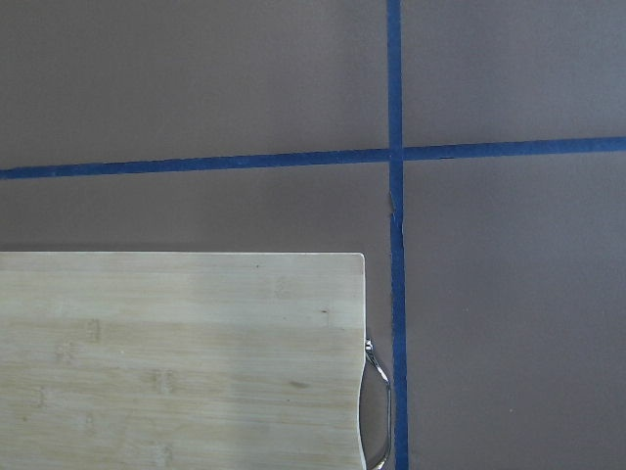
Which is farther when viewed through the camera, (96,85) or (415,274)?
(96,85)

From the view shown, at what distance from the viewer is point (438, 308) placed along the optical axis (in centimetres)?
34.1

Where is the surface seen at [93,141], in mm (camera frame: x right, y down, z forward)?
(-187, -78, 384)

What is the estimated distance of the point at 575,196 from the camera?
0.327 m

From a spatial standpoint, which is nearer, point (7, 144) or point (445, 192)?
point (445, 192)

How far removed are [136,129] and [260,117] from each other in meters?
0.107

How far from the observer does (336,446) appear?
0.339m

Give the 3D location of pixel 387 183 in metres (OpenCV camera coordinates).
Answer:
(0.056, -0.038, 0.347)

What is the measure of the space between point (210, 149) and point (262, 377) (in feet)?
0.608

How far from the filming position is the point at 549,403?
1.080ft

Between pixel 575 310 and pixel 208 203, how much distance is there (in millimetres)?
290

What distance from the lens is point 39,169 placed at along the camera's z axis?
1.284ft

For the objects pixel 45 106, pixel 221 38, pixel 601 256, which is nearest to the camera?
pixel 601 256

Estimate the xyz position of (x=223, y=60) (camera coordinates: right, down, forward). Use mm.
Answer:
(-74, -141, 367)

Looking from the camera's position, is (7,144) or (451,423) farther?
(7,144)

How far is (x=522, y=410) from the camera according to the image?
33.2 centimetres

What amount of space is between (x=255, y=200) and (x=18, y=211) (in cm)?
21.4

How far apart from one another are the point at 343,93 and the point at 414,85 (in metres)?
0.054

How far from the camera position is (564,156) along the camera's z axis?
328 mm

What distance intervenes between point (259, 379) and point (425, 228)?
0.171 meters

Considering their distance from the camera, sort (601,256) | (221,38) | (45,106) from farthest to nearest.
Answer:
(45,106) > (221,38) > (601,256)

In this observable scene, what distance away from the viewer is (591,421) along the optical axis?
0.325 m

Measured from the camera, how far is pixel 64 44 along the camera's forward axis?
388mm
